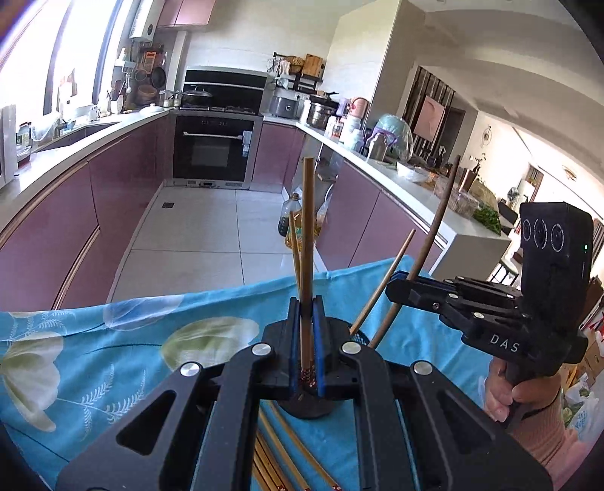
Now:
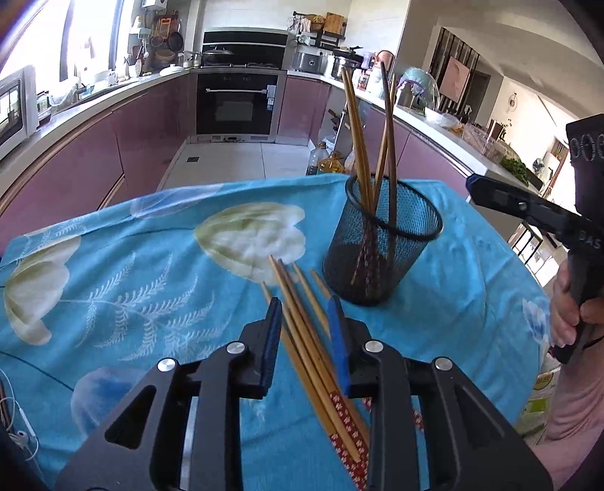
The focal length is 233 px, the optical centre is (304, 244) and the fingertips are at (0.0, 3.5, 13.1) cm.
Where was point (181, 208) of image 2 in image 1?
[148, 322]
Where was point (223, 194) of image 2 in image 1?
[185, 309]
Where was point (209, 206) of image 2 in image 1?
[173, 320]
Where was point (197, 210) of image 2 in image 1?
[163, 324]
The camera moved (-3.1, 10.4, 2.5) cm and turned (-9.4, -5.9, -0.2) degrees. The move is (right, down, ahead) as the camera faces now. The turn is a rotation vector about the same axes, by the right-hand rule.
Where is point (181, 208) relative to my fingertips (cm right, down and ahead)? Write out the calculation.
Match in image 1: (148, 322)
Lens distortion: too large to triangulate
Depth by eye: about 25.2 cm
Right of the camera: about -14.9 cm
Down from the camera: about -4.4 cm
From the fingertips = (right, down, depth) - fingertips = (-14.9, -4.4, 25.2) - (0.0, 3.5, 13.1) = (-14.9, -7.9, 12.1) cm
Between the fingers? no
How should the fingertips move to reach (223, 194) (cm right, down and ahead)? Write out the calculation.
Match in image 1: (185, 309)
Lens distortion: too large to triangulate
Depth by eye: about 27.8 cm
Right of the camera: about -10.2 cm
Down from the camera: about -6.3 cm
From the fingertips = (right, down, depth) - fingertips = (-10.2, -6.3, 27.8) - (0.0, 3.5, 13.1) = (-10.2, -9.8, 14.7) cm
Between the fingers? no
